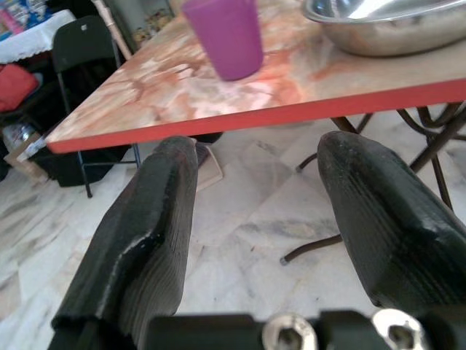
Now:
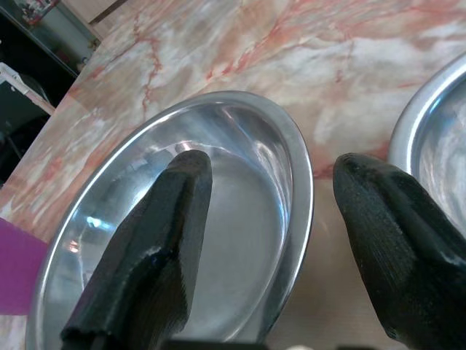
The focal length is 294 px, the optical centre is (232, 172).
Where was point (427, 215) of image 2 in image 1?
on the gripper
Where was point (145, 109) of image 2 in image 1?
hidden
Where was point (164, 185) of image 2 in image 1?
on the gripper
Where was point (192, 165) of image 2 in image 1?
on the gripper
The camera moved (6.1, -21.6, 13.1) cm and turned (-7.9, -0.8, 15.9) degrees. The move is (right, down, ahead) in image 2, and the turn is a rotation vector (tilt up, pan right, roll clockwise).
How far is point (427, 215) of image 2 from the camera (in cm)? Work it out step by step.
In image 1: it moves with the camera, so can't triangulate
Depth by eye ≈ 6.1 cm
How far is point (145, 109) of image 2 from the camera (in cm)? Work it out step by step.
In image 1: hidden, so can't triangulate
Depth by eye ≈ 35.8 cm
